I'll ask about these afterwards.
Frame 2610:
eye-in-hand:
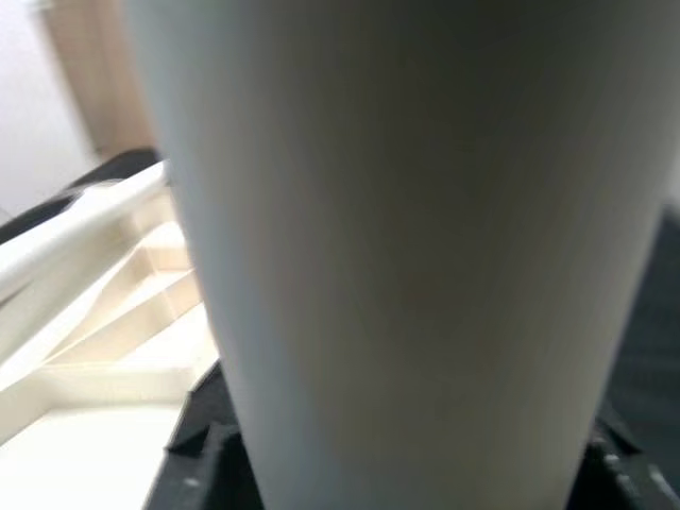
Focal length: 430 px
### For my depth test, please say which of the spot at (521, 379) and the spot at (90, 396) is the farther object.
The spot at (90, 396)

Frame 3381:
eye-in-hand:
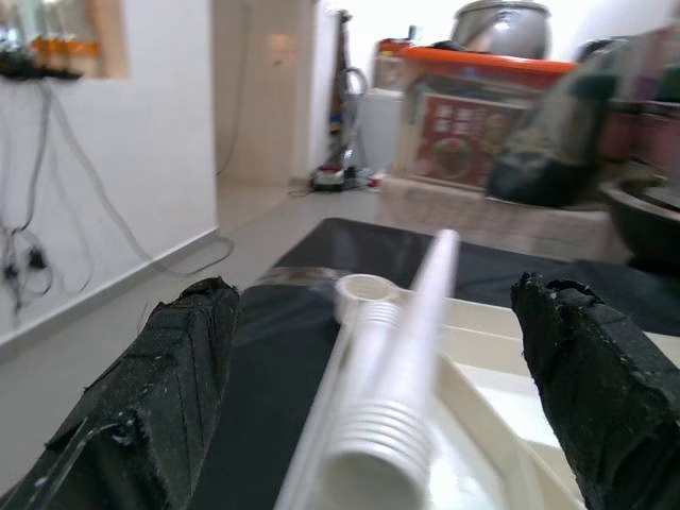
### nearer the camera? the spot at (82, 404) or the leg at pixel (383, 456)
The spot at (82, 404)

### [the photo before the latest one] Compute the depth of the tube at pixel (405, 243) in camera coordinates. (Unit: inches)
About 1.8 in

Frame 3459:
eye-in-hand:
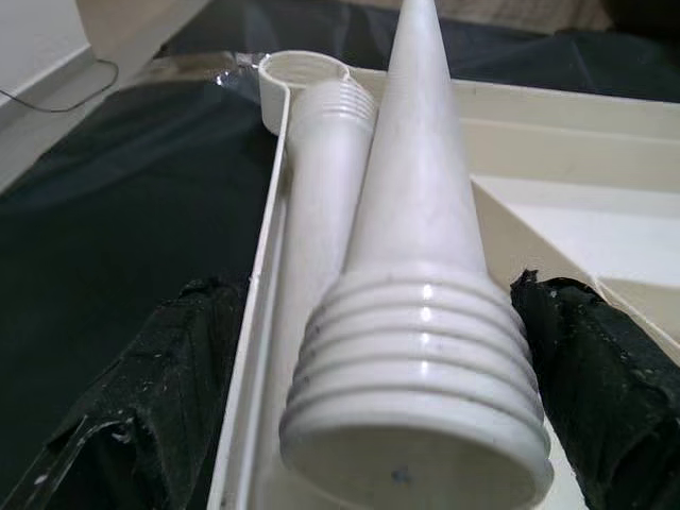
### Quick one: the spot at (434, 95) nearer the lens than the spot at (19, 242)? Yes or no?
Yes

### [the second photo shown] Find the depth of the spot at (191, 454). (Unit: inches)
About 3.0 in

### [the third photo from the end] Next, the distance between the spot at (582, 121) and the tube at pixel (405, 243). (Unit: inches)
About 0.8 in

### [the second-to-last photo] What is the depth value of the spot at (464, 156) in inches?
About 35.7 in

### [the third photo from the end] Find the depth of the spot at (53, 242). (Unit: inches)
About 14.0 in

